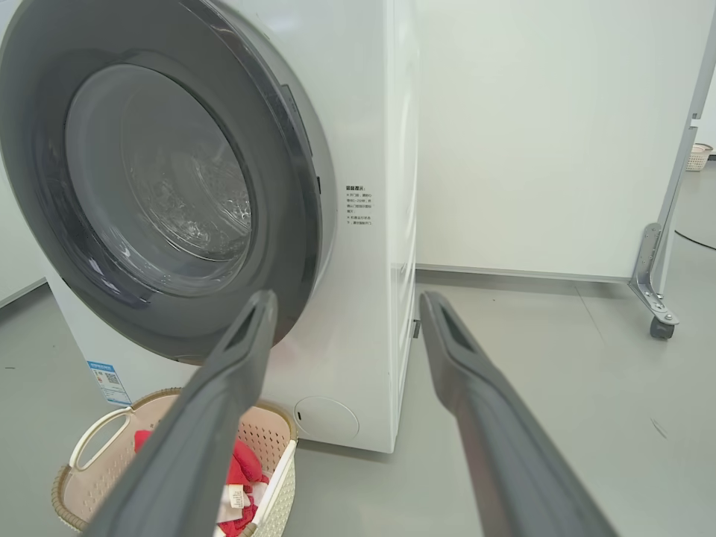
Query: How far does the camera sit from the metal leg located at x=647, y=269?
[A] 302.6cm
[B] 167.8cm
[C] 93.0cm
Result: [C]
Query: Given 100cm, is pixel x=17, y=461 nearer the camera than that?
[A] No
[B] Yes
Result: [B]
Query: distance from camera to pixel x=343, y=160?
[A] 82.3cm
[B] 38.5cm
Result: [B]
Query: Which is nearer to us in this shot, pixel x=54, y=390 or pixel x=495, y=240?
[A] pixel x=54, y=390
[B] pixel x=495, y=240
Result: [A]
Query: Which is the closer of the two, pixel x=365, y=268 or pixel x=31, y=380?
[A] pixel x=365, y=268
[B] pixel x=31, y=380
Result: [A]
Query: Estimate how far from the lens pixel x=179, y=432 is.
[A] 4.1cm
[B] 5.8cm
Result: [B]
